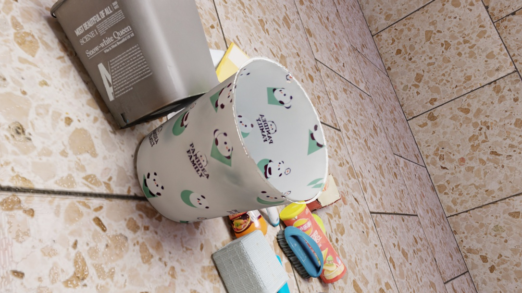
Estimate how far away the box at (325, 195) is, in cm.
122.5
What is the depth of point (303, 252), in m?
0.995
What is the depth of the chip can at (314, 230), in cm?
108.3
